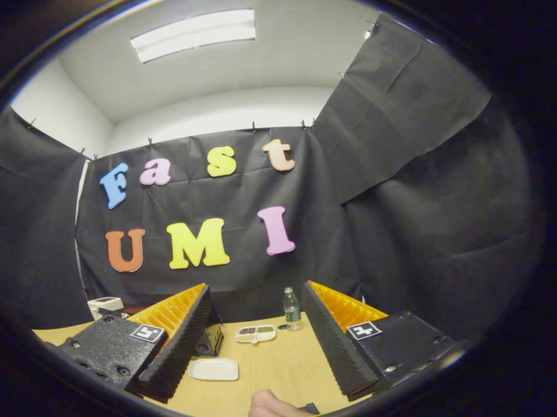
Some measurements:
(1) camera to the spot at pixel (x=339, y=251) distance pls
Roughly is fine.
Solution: 102 cm
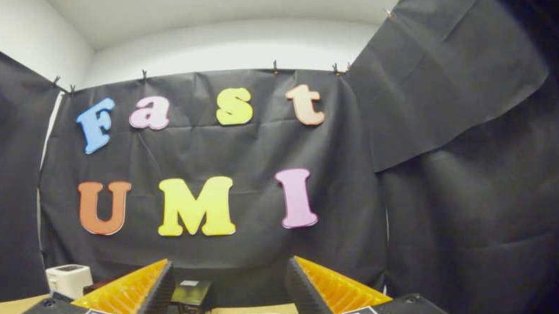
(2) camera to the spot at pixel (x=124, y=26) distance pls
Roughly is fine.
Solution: 166 cm
